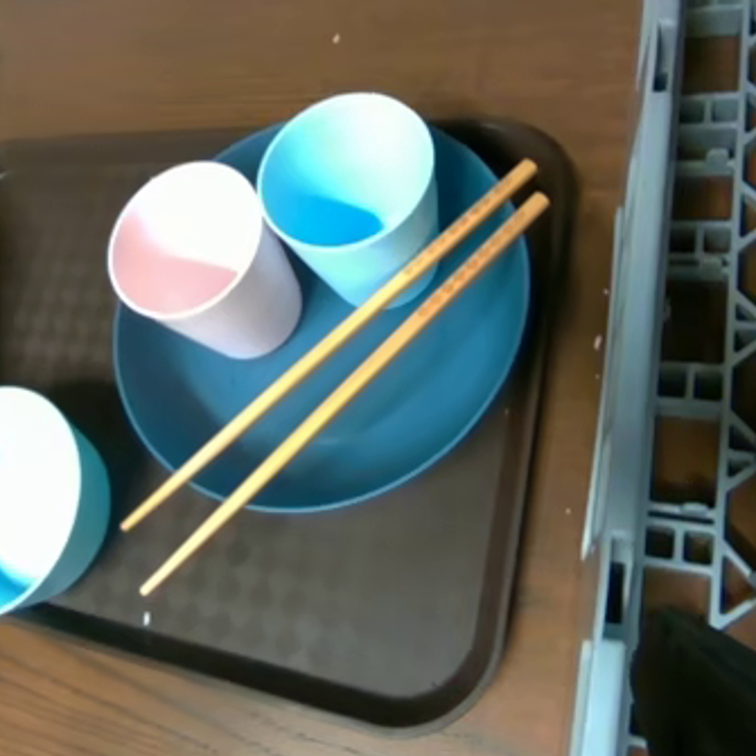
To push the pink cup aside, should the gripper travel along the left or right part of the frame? left
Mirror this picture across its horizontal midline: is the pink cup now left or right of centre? left
